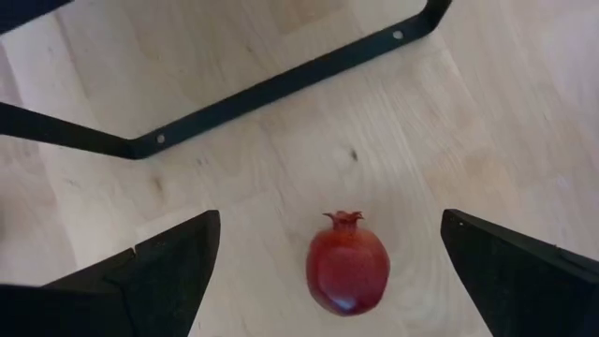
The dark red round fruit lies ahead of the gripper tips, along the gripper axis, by 2.7 centimeters.
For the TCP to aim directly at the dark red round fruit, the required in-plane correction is 1.2 centimeters right and 4.1 centimeters down.
